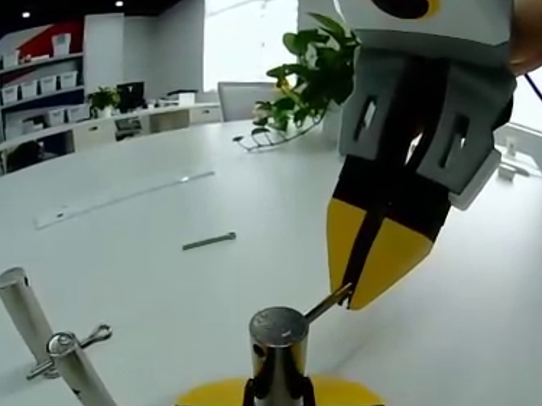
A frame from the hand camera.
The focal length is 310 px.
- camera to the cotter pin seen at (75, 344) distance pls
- 8.1 cm
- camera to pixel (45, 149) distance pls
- 311.9 cm
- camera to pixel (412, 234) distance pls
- 11.5 cm
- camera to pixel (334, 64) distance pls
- 67.5 cm
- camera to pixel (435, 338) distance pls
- 16.5 cm
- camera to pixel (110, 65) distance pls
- 460.6 cm
